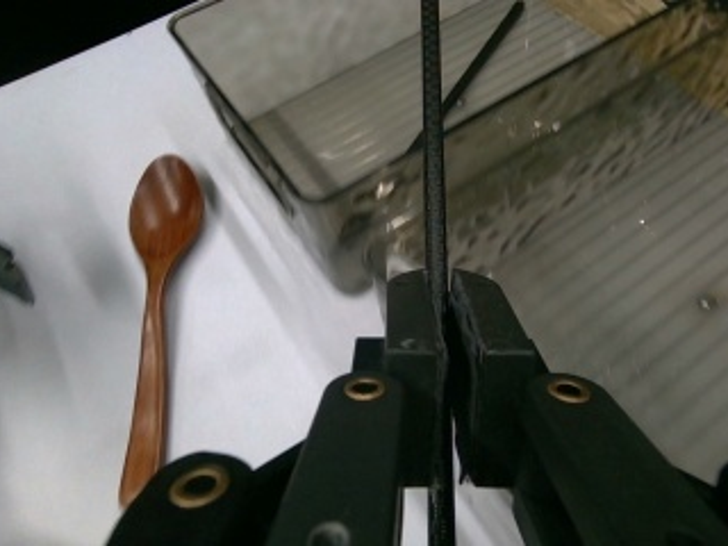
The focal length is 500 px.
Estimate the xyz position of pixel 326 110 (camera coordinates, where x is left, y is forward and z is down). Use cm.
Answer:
(2.4, 31.6, -10.4)

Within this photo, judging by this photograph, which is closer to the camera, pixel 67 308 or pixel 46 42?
pixel 67 308

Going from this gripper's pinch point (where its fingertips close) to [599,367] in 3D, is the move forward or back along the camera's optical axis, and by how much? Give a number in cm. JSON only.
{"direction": "forward", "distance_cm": 9.6}

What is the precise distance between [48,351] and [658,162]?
1.093ft

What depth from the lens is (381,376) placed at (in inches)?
2.87

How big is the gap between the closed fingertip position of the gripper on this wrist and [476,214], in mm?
98

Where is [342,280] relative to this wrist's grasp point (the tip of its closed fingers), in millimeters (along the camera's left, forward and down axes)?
(24, 117, -5)

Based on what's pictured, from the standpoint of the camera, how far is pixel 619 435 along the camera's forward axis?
0.06 metres

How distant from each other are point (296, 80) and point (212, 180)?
0.09m

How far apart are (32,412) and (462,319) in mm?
237

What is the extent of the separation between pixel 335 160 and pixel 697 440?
0.740 ft

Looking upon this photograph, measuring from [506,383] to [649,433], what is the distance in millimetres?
158

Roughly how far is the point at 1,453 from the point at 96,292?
0.278 feet

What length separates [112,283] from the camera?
0.27 metres

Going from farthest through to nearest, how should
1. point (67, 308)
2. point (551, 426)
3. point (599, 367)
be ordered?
point (67, 308) > point (599, 367) > point (551, 426)

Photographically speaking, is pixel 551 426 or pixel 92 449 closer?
pixel 551 426

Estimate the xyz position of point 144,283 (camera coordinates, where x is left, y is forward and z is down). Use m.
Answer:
(0.117, 0.268, 0.005)

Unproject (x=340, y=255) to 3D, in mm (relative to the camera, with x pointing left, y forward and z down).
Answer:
(10, 211, -7)

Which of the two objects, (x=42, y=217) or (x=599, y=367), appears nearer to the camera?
(x=599, y=367)

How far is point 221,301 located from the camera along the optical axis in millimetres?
255

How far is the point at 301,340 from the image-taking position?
0.779 ft

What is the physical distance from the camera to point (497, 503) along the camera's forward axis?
0.19 m

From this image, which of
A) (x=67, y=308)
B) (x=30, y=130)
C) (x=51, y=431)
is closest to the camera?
(x=51, y=431)

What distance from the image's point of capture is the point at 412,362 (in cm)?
7.4

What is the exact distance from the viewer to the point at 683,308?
21.5 centimetres

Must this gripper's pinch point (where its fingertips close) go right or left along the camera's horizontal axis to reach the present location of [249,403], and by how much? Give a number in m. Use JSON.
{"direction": "left", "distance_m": 0.066}

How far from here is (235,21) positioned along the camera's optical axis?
274mm
